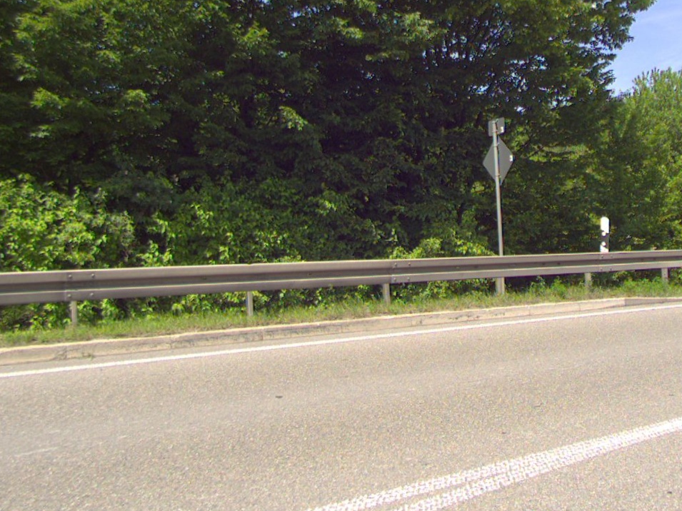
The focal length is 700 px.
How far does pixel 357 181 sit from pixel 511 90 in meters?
3.75

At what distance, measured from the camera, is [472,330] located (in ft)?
26.7

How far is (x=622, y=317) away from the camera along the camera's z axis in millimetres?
9344

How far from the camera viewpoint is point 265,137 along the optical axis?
475 inches

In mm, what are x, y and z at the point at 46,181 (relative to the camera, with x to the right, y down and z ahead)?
(-4901, -1190, 11880)

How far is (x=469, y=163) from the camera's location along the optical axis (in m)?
14.0

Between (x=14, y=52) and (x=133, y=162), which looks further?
(x=133, y=162)

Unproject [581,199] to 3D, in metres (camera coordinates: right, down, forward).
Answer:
(5.14, -1.15, 14.77)

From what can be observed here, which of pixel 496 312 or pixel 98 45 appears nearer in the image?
pixel 496 312

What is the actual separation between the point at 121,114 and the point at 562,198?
9.48 m

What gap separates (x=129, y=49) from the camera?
9563 millimetres

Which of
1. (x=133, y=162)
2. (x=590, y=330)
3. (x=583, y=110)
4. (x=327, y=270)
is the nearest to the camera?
(x=590, y=330)

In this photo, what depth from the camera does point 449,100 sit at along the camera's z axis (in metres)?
13.3

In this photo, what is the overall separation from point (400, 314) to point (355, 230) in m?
3.42

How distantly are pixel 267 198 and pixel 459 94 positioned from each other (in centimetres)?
421

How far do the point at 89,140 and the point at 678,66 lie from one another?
24655mm

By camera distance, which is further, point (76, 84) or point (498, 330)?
point (76, 84)

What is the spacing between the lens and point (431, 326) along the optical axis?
8.51 meters

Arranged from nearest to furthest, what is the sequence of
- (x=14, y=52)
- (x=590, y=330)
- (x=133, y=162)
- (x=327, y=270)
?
(x=590, y=330) → (x=327, y=270) → (x=14, y=52) → (x=133, y=162)

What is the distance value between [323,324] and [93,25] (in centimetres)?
544

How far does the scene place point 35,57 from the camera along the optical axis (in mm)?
11061

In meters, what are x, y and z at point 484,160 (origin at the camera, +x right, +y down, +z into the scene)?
(2.44, -1.54, 11.75)

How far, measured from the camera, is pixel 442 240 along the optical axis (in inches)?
471
